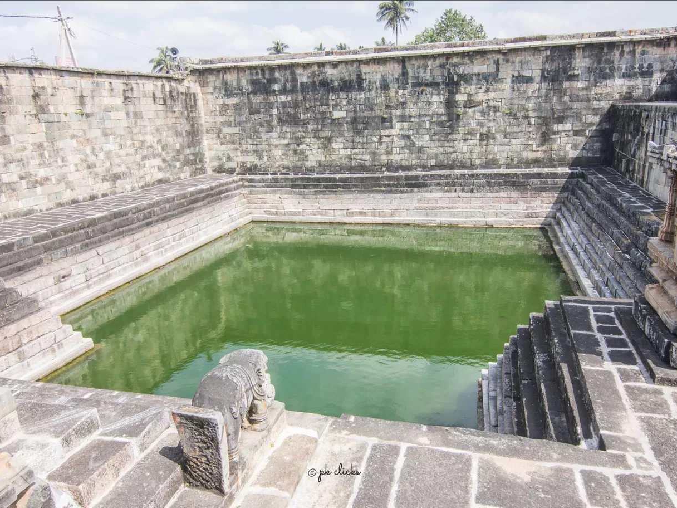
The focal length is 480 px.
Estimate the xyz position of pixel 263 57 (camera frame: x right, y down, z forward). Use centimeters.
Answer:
(-196, -511, 1239)

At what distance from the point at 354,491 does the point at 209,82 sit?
40.9 feet

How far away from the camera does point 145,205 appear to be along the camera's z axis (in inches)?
367

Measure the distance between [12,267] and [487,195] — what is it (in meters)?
9.47

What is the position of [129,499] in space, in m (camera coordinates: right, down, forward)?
(-1.07, 1.26, 2.44)

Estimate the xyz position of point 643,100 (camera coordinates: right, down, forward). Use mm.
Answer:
(6792, -3413, 10673)

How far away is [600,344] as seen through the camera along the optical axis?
3771 mm

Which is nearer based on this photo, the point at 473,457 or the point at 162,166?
the point at 473,457

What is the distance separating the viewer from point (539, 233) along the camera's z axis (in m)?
10.7

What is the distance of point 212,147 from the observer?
533 inches

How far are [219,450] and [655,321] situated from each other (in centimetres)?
331

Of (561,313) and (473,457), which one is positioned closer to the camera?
(473,457)

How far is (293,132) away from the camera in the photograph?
41.9 ft

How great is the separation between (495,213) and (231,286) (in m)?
6.42

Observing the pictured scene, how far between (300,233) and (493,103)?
558 centimetres

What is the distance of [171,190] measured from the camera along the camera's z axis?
36.2ft

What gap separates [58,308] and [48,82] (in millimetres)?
4494

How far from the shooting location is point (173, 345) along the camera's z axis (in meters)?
6.60

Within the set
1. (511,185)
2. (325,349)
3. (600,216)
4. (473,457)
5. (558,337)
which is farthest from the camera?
(511,185)

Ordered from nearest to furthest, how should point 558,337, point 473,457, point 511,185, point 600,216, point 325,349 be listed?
point 473,457 → point 558,337 → point 325,349 → point 600,216 → point 511,185

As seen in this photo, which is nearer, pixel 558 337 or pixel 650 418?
pixel 650 418

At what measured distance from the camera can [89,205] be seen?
9.40 meters

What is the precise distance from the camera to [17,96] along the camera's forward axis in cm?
832
